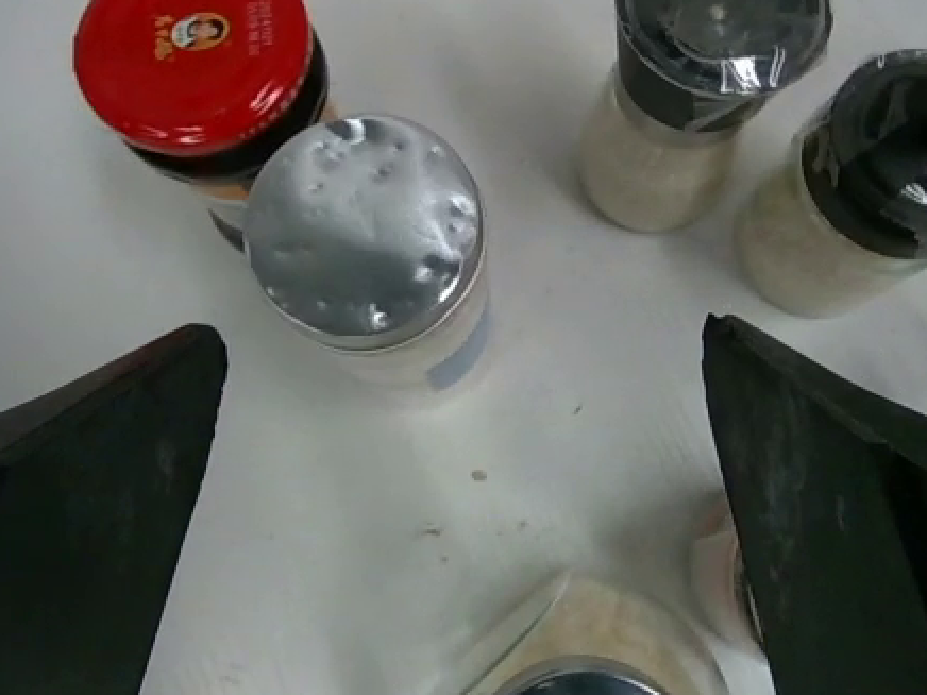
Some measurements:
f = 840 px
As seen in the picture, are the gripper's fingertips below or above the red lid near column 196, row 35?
Below.
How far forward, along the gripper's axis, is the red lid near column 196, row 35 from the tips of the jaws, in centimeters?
Roughly 10.5 cm.
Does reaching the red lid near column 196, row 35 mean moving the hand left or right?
Left.
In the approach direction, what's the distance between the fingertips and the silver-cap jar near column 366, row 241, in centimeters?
Roughly 4.3 cm.
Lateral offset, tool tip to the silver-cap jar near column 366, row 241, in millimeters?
Left: 23 mm.
